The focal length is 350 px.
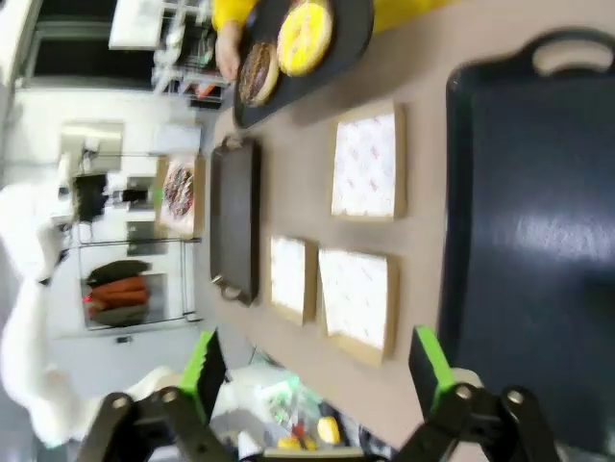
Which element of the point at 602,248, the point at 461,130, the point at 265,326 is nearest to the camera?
the point at 602,248

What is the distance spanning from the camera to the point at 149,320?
3.851 meters

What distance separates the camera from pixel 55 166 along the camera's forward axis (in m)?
3.122

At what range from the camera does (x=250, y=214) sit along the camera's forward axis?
73.9cm

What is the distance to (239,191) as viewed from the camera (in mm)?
835

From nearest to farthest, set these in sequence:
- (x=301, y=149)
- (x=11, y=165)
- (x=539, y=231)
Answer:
1. (x=539, y=231)
2. (x=301, y=149)
3. (x=11, y=165)

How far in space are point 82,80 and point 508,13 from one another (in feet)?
14.419

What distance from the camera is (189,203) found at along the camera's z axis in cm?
54.3

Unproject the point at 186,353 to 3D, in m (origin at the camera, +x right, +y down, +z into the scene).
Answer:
(-1.539, 1.451, 4.094)

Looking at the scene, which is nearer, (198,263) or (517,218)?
(517,218)

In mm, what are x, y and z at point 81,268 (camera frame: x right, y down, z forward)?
(-2564, 324, 3360)

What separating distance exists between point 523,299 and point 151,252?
410.4 centimetres

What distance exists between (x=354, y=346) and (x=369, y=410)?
4.28 inches

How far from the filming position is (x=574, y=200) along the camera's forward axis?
246 mm

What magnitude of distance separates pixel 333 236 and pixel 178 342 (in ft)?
13.378

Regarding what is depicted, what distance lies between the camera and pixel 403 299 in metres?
0.433

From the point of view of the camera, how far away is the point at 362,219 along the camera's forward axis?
49.2cm

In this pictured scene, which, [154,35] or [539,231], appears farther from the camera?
[154,35]

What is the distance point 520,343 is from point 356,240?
10.72 inches

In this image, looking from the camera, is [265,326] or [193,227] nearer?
[193,227]

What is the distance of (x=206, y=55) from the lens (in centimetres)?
259.9

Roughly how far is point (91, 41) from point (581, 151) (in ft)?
15.457

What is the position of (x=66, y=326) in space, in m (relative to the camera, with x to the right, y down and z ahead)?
(-2.791, 1.010, 3.272)
